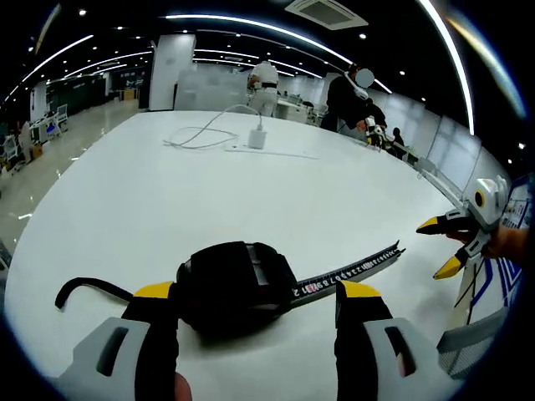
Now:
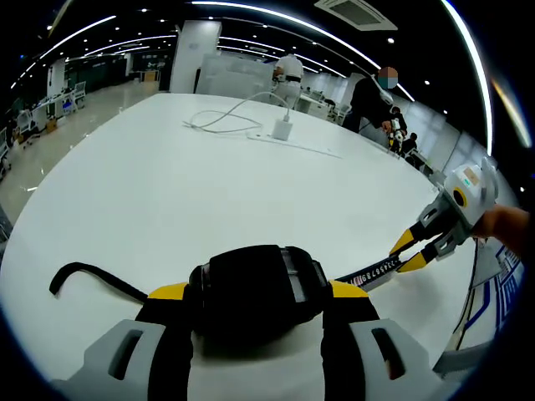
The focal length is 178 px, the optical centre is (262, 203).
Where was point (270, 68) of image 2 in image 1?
[246, 76]
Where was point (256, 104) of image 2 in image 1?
[231, 116]
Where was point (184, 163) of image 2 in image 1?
[166, 181]
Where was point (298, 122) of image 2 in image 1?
[273, 129]
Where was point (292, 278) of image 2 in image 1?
[257, 267]
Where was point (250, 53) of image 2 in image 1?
[225, 63]
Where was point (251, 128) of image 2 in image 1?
[227, 140]
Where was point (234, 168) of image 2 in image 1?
[213, 181]
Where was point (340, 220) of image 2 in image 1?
[318, 218]
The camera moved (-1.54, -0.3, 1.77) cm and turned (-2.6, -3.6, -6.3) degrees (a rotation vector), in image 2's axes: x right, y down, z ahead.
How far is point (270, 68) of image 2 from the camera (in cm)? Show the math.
Same point in image 1: (246, 76)
Lens distortion: too large to triangulate
Depth ≈ 85.6 cm
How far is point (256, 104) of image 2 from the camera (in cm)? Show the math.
Same point in image 1: (231, 116)
Lens distortion: too large to triangulate
Depth ≈ 79.3 cm
